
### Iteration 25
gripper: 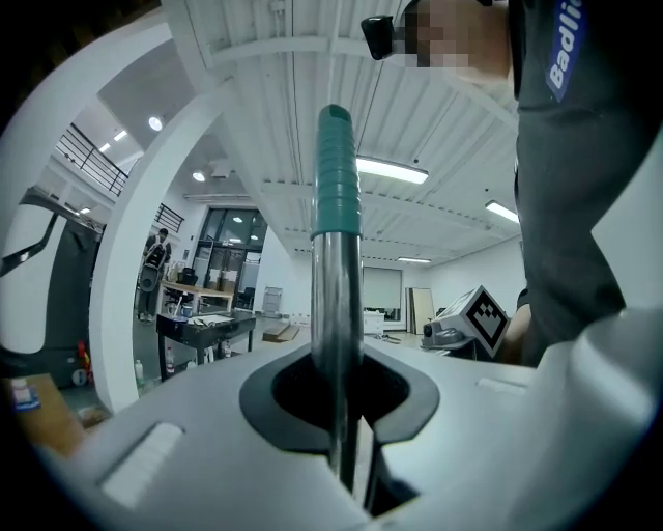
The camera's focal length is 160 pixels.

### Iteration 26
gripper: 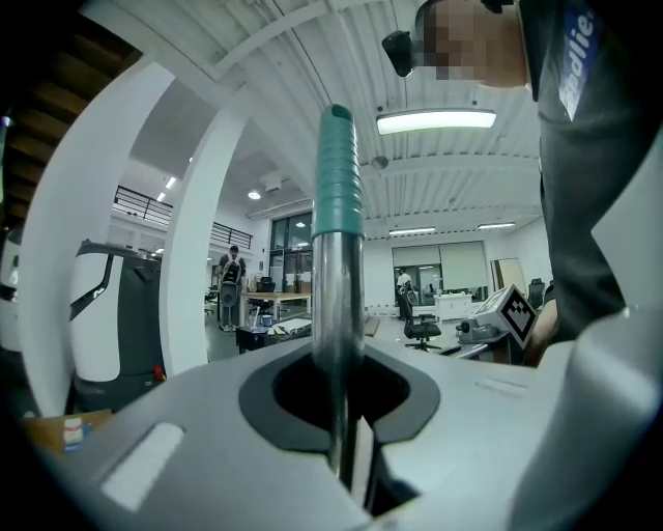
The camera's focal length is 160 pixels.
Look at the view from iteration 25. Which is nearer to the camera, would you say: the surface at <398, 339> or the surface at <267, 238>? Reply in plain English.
It's the surface at <398, 339>.

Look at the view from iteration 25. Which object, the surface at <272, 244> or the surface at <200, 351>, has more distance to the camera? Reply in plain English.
The surface at <272, 244> is farther.

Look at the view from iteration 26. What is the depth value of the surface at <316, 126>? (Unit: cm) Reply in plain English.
Its depth is about 141cm.

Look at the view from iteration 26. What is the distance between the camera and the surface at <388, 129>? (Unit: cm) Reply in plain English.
About 112cm.

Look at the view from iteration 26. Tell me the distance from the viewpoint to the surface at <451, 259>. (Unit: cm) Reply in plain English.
It's about 463cm away.

